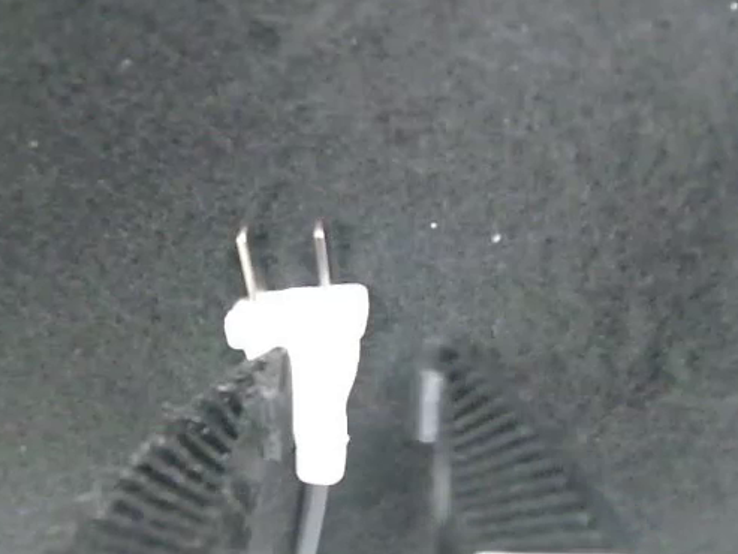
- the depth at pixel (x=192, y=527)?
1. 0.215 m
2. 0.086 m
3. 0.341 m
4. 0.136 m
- 2
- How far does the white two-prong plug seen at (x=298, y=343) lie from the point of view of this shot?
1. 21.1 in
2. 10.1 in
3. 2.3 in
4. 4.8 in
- 4
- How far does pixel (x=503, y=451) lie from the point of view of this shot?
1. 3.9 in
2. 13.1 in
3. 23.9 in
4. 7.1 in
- 1
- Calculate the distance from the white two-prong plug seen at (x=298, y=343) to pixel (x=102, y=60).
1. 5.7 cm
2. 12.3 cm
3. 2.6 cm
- 1
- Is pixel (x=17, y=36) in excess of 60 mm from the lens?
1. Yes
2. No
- 1
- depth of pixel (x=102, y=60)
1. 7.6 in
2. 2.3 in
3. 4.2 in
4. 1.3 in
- 3
